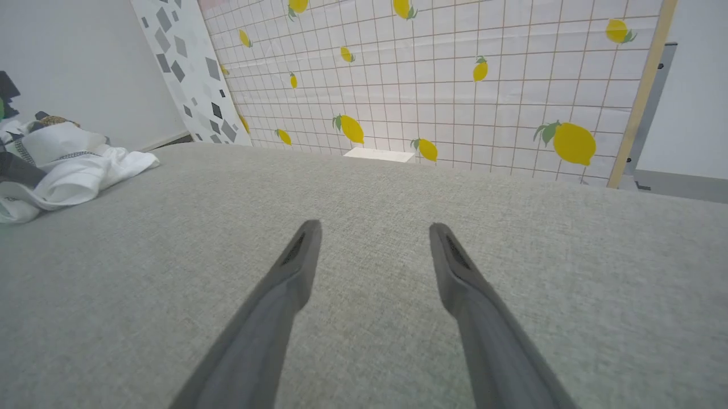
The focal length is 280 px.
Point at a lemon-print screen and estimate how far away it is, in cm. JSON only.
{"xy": [455, 86], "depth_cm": 66.9}
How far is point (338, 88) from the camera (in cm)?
84.9
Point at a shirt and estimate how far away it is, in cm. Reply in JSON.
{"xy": [68, 171], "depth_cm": 27.4}
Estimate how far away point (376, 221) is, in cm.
19.4
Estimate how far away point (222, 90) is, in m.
1.142
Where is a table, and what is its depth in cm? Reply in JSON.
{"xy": [364, 193], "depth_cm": 23.3}
